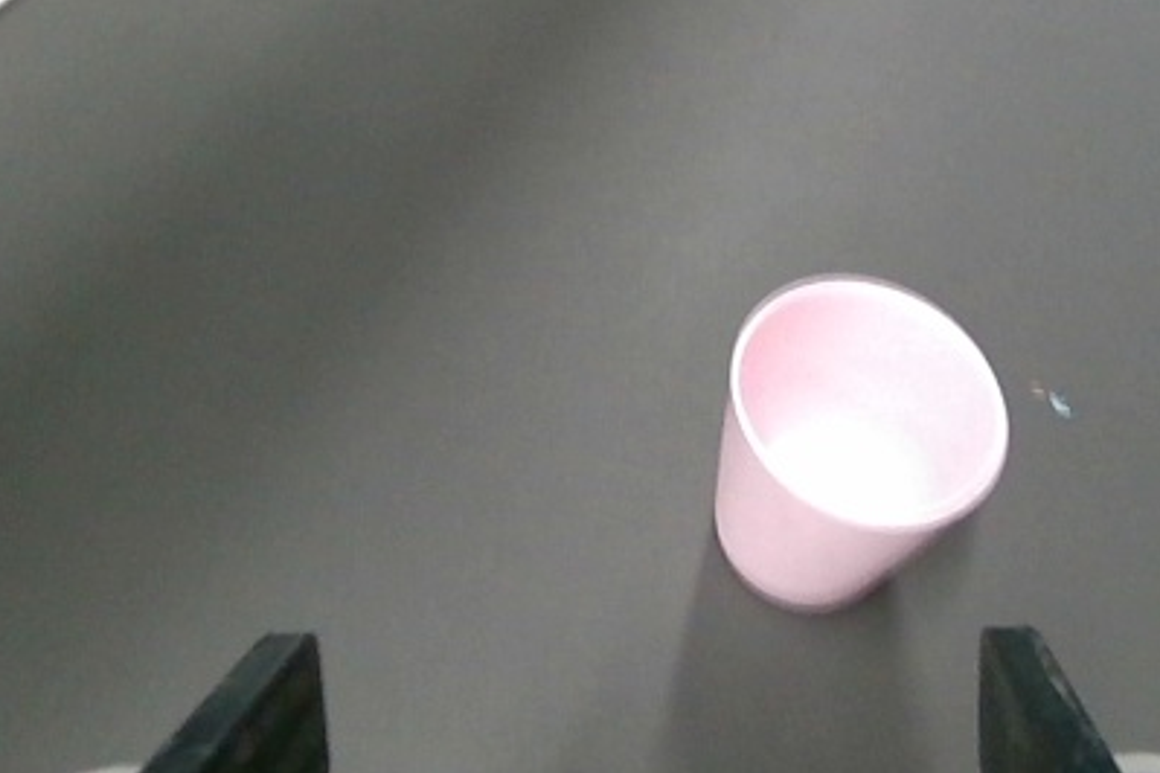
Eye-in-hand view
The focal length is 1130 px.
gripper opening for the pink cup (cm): 7
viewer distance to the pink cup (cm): 35
